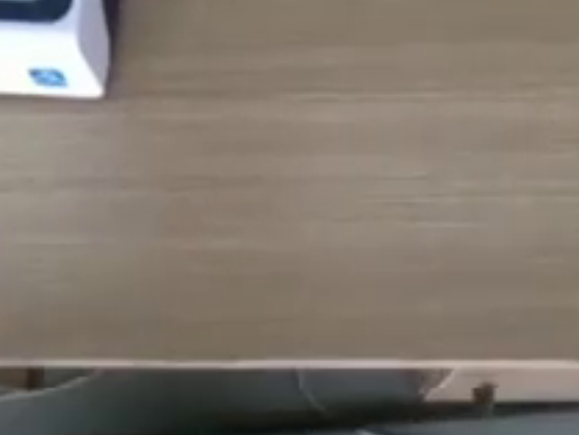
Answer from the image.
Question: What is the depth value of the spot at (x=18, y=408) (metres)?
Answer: 1.173

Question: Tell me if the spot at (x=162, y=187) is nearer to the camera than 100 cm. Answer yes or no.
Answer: Yes

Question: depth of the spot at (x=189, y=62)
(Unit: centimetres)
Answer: 48.1

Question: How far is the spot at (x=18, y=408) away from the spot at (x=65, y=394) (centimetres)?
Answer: 6.5

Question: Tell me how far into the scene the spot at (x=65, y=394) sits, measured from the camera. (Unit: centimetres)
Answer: 117.5

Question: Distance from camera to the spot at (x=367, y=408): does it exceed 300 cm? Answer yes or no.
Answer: No

